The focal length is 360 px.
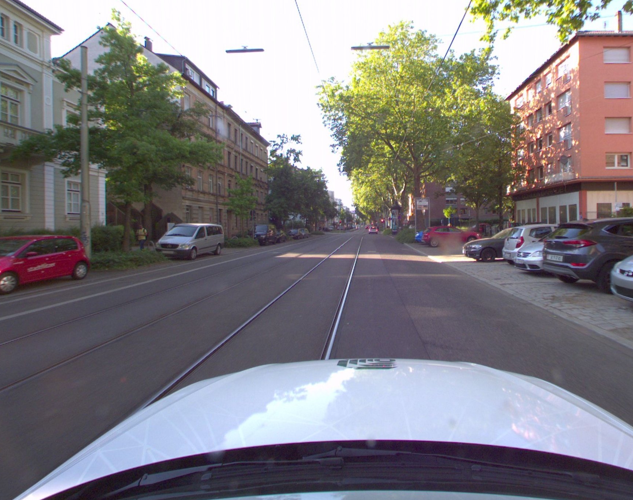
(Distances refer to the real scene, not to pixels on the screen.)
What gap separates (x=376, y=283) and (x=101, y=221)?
17.8m

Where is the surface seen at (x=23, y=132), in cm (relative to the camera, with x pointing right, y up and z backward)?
(-1250, 510, -1695)

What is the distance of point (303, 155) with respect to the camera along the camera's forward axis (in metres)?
47.7

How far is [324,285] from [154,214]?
27343mm

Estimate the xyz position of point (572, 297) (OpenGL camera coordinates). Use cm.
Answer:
(532, -99, -681)

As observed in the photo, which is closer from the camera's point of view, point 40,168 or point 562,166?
point 40,168

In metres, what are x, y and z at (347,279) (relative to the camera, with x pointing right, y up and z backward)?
(0.99, -0.84, -10.42)

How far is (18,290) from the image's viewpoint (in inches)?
438

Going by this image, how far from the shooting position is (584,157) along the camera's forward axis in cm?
2521

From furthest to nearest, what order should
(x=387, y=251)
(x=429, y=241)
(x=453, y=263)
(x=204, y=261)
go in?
(x=429, y=241) → (x=387, y=251) → (x=204, y=261) → (x=453, y=263)

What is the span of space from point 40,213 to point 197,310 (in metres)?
16.5

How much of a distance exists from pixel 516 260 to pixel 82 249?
1425cm

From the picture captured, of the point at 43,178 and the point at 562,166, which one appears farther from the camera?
the point at 562,166

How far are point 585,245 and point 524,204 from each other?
33942 millimetres

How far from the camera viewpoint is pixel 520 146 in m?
35.9

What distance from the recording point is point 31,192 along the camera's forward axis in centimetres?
1860

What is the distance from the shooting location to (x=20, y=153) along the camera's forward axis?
1534 cm

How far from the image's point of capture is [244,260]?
17.6 m

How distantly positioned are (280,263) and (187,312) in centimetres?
874

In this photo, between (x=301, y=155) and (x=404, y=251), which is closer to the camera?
(x=404, y=251)

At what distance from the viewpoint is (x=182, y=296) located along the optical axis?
27.8 ft

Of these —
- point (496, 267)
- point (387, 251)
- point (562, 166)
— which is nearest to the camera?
point (496, 267)

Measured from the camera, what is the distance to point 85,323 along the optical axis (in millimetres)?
6464
